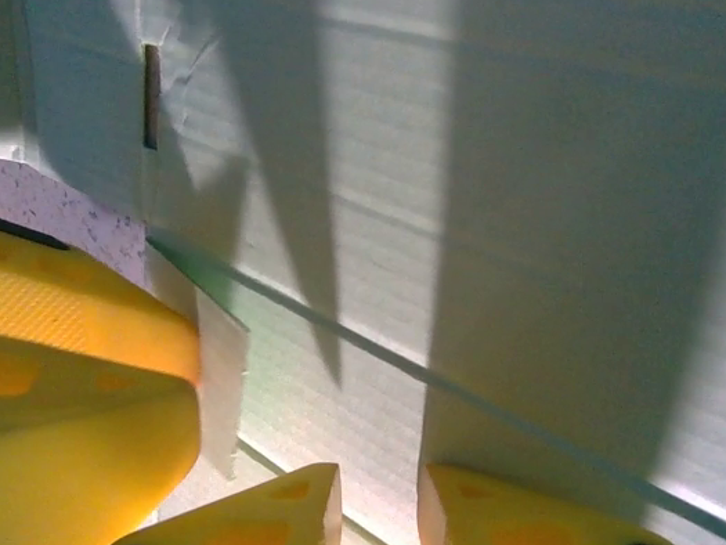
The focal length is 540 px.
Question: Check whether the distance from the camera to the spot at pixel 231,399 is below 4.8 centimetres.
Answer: no

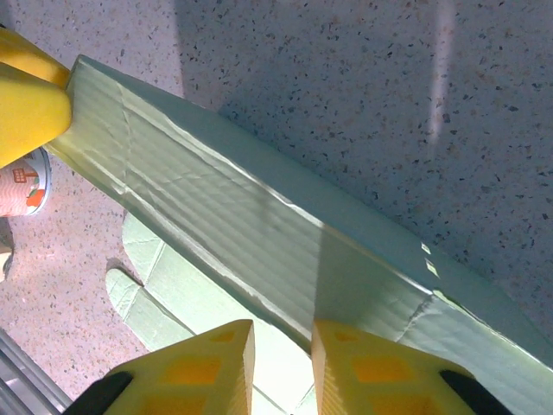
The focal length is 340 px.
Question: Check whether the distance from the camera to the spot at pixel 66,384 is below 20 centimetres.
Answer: no

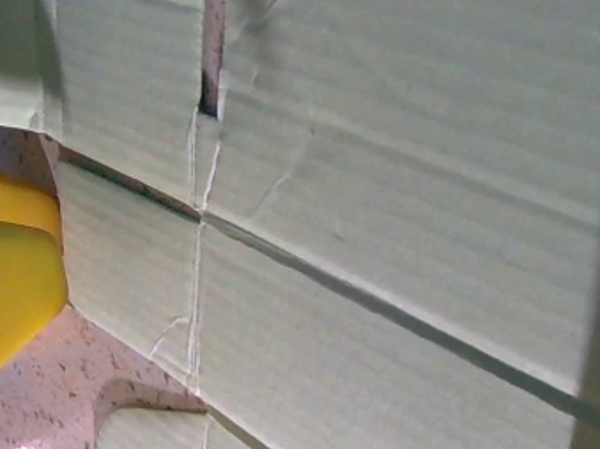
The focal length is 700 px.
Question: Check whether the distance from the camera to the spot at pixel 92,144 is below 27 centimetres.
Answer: yes

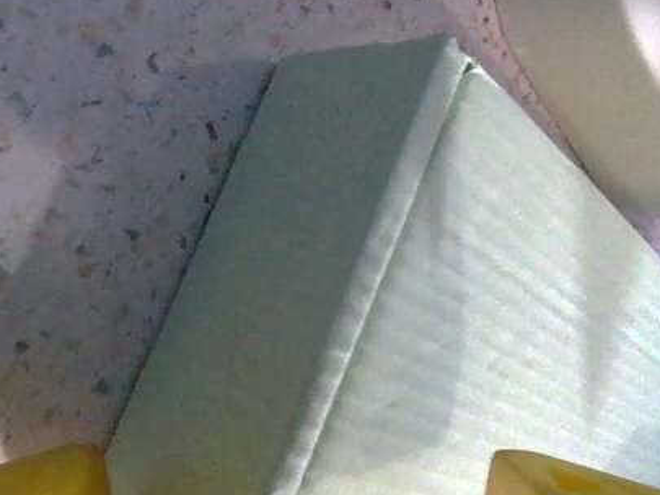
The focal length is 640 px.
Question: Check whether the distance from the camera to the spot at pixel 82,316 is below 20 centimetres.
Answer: yes

